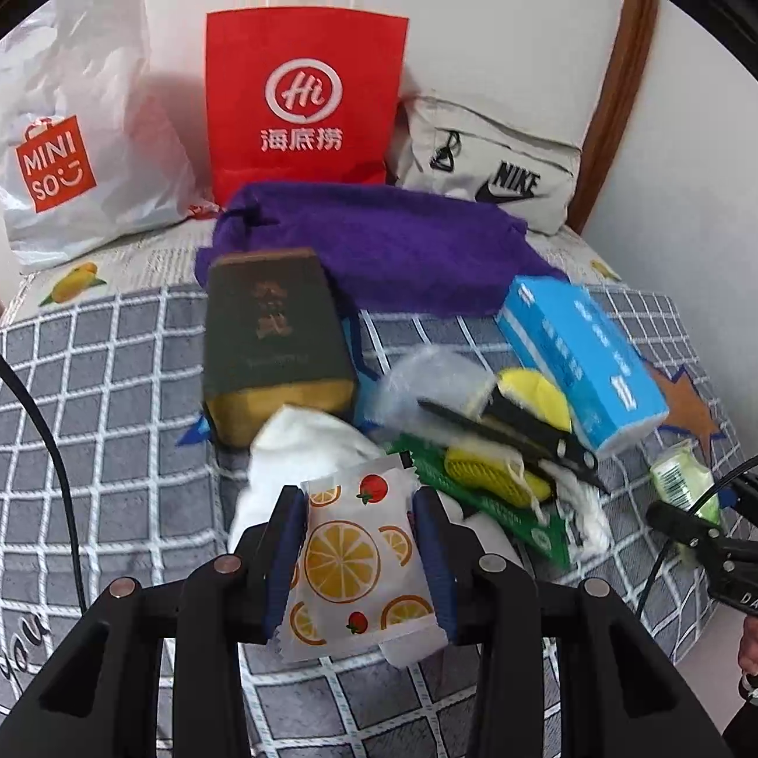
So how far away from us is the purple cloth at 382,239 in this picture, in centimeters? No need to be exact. Approximately 36 centimeters.
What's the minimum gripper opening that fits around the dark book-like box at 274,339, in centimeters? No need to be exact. About 8 centimeters.
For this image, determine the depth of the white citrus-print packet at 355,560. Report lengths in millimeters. Approximately 102 millimeters.
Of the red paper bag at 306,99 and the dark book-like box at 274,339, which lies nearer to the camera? The dark book-like box is closer to the camera.
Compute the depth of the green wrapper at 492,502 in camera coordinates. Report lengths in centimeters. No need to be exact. The green wrapper at 492,502 sits about 18 centimeters away.
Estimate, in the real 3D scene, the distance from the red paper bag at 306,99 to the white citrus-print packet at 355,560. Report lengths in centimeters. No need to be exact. It's about 44 centimeters.
